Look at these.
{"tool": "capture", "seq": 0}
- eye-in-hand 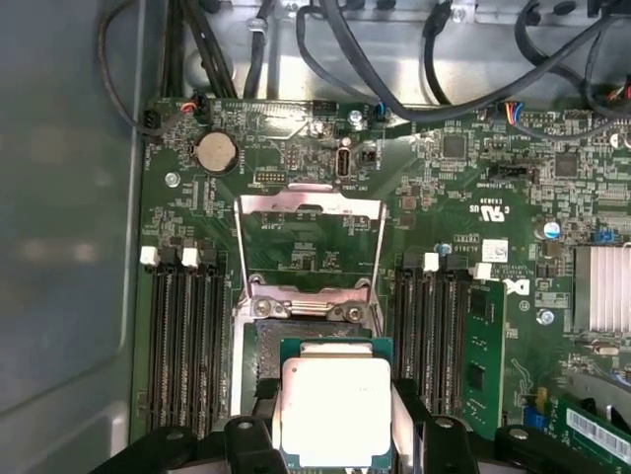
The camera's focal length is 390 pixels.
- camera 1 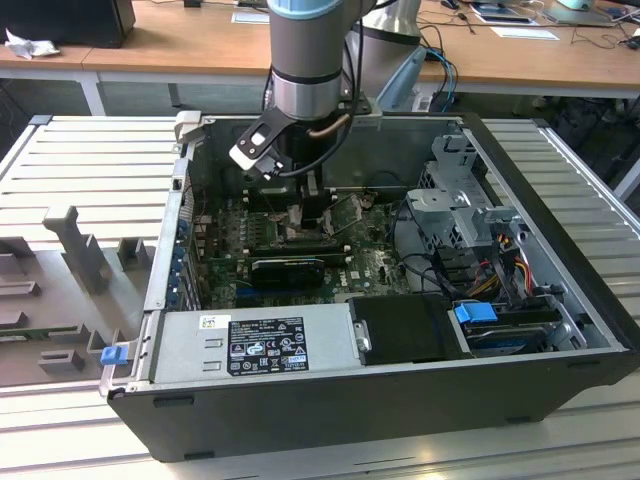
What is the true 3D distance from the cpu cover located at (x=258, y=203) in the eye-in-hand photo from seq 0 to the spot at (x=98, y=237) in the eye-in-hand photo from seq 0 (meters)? ~0.075 meters
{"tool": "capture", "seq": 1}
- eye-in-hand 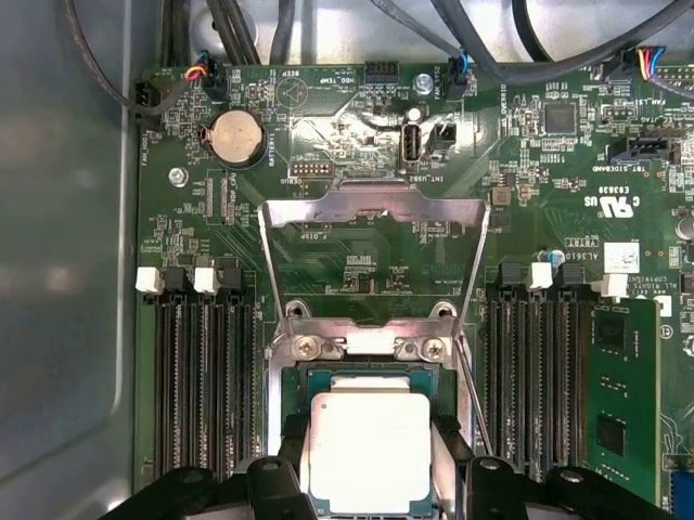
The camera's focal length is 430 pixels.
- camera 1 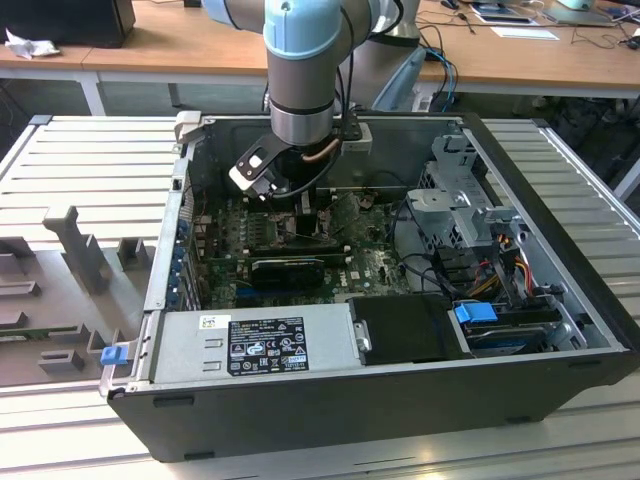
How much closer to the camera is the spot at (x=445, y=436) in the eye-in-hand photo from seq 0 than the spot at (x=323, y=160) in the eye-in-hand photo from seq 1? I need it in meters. 0.063 meters
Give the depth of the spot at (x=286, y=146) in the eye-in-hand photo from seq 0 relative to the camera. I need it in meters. ~0.204 meters
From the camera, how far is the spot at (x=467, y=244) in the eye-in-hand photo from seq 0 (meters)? ~0.200 meters
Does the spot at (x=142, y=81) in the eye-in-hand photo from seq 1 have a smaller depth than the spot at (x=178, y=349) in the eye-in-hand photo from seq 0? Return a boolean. true
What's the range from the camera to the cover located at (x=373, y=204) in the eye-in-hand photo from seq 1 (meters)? ~0.161 meters
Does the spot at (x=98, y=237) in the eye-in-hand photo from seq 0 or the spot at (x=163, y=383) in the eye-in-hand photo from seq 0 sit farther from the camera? the spot at (x=163, y=383) in the eye-in-hand photo from seq 0
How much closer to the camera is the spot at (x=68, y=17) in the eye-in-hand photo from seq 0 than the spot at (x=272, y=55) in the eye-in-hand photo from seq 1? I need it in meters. 0.033 meters
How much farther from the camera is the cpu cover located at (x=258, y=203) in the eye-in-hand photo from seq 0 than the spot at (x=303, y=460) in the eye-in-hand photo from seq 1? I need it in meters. 0.038 meters
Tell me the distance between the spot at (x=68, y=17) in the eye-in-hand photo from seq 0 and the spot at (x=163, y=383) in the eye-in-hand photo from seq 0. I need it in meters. ~0.168 meters
